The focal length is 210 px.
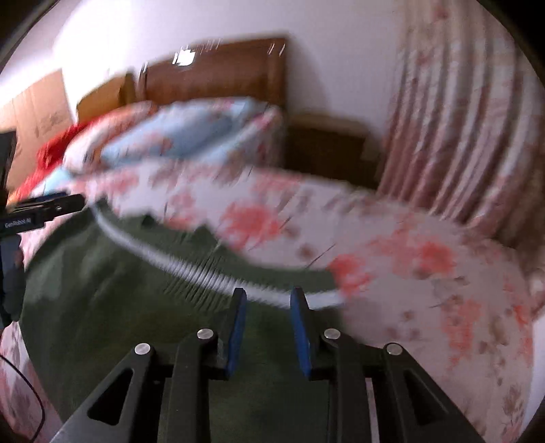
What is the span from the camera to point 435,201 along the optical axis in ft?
1.398

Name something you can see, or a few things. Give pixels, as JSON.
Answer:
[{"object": "ribbed band", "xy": [204, 272]}]

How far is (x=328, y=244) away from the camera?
0.695 feet

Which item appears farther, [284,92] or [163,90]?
[163,90]

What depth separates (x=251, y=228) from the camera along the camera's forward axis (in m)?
0.231

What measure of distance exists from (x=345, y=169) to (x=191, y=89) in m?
1.380

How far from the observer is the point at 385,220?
233 millimetres

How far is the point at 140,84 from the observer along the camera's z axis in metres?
1.371

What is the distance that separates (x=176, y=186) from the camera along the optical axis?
0.299 meters

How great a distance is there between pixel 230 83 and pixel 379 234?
1.585 m

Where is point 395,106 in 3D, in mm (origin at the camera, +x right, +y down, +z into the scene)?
(702, -720, 828)

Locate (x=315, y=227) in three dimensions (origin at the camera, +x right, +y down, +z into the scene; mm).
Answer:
(53, -11, 229)

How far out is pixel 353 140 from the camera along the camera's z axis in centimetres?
105.5

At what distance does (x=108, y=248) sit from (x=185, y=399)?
0.686ft

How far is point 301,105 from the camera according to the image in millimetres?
1310

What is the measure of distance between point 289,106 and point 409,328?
1599 mm

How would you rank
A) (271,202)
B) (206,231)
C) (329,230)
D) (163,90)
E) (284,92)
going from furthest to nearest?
(163,90), (284,92), (271,202), (329,230), (206,231)

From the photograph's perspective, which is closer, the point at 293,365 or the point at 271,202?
the point at 293,365
